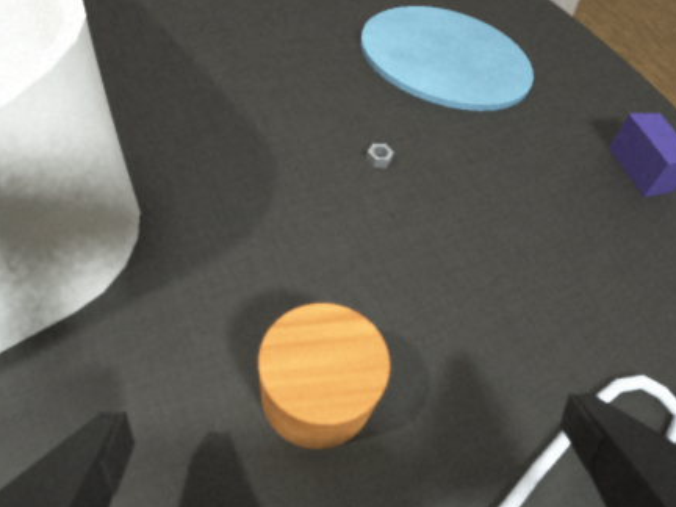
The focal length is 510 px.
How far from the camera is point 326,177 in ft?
0.680

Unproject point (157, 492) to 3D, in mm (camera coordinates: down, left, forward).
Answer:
(70, 52, 132)

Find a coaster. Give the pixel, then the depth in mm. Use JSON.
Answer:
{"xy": [446, 58], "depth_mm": 262}

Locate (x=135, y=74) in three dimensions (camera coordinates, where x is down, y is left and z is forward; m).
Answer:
(-0.093, 0.103, 0.237)

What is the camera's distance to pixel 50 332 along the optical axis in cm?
15.5

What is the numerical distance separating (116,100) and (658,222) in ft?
0.886

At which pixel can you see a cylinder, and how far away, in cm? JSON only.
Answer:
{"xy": [321, 374], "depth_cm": 12.9}

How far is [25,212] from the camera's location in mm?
119

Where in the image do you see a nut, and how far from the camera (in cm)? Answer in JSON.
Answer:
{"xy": [382, 152], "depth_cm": 21.6}

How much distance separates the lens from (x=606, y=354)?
0.568 feet

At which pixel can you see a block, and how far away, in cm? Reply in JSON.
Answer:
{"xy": [651, 154], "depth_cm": 21.4}

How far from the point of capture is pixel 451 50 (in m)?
0.268

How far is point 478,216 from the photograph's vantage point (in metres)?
0.204

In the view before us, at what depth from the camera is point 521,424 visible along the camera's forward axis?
15.5 centimetres

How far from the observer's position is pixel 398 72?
24.9 centimetres
